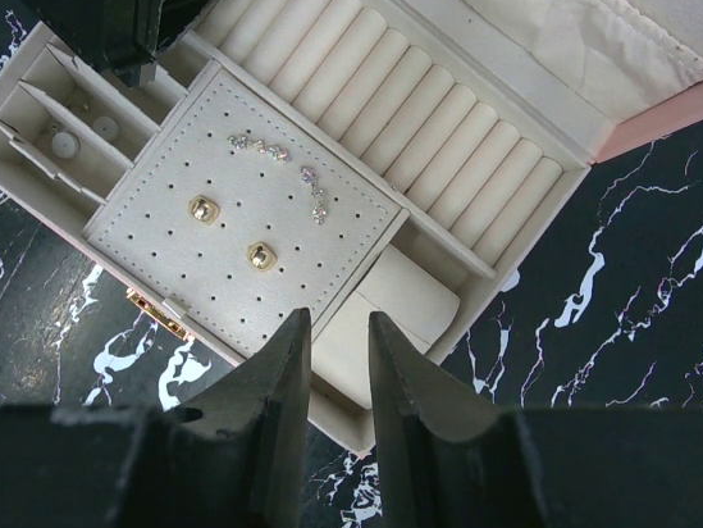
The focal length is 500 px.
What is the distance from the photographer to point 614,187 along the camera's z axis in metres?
0.309

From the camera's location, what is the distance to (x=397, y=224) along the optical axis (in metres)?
0.226

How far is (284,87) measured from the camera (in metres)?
0.229

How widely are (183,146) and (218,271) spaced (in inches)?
2.23

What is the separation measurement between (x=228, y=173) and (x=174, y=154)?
2.5 centimetres

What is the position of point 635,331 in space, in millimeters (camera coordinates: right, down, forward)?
(179, 42, 317)

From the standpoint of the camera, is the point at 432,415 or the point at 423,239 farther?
the point at 423,239

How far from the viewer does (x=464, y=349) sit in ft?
1.023

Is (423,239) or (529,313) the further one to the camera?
(529,313)

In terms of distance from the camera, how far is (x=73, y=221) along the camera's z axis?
0.222 metres

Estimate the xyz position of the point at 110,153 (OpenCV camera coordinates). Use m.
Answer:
(-0.108, -0.050, 0.221)

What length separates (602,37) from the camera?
18.8 cm

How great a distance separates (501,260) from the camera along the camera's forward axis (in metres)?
0.235

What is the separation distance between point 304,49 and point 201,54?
46 mm

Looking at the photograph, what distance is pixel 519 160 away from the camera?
0.777ft

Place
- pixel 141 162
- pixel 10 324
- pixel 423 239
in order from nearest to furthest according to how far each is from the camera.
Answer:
1. pixel 141 162
2. pixel 423 239
3. pixel 10 324

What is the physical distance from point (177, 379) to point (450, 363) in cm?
16.7

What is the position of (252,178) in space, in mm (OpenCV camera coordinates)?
(-44, -38, 222)

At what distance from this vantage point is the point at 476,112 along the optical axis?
0.768ft

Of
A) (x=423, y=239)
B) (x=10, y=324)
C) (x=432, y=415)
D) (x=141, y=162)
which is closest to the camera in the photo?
(x=432, y=415)

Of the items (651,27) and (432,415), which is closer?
(432,415)

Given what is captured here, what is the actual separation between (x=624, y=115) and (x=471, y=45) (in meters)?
0.073

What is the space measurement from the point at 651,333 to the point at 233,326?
10.23 inches
